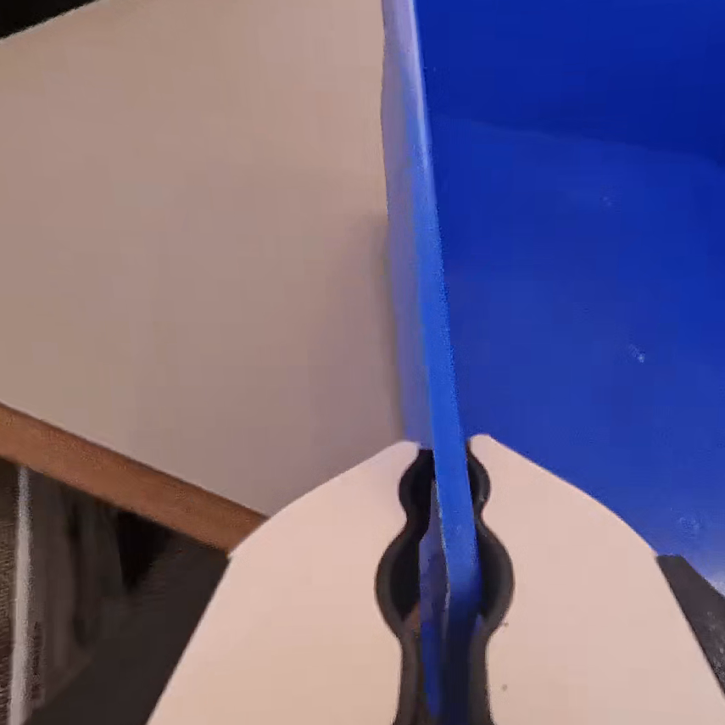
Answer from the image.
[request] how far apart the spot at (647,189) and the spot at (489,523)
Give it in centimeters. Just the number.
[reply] 27.0
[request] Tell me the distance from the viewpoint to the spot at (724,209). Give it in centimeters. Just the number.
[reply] 32.0
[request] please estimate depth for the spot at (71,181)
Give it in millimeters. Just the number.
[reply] 306
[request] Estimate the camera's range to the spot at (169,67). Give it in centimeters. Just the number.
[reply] 38.7
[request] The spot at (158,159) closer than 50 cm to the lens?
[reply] Yes.
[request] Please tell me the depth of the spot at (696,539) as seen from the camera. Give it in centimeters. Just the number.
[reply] 20.3
